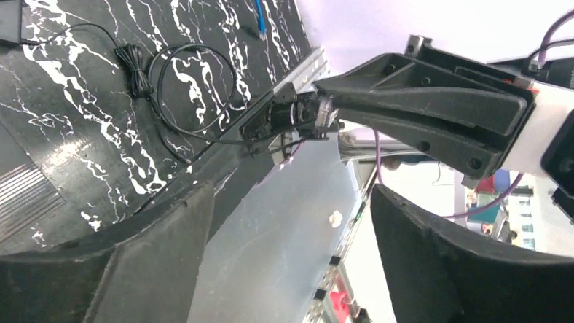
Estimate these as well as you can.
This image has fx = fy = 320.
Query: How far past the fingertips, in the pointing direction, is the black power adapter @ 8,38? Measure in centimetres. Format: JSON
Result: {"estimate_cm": 16.6}
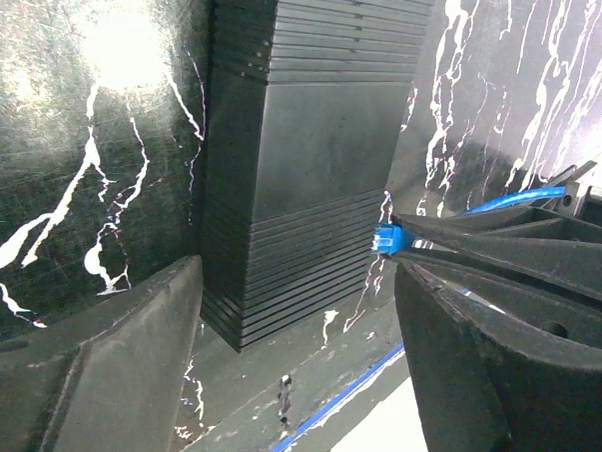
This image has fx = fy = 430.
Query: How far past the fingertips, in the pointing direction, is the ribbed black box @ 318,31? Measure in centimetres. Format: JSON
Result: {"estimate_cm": 2.7}
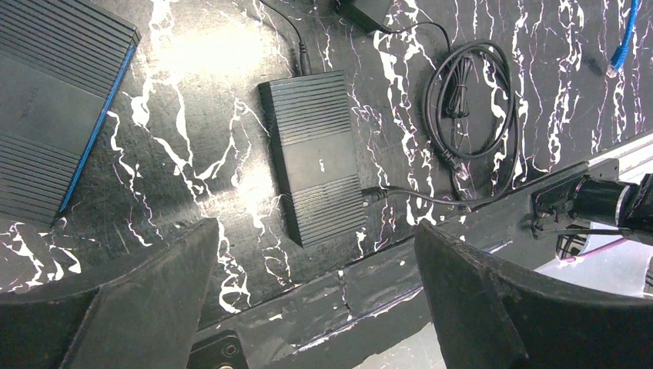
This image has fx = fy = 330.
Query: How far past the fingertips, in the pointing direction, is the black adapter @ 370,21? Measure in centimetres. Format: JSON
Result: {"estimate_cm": 20.6}
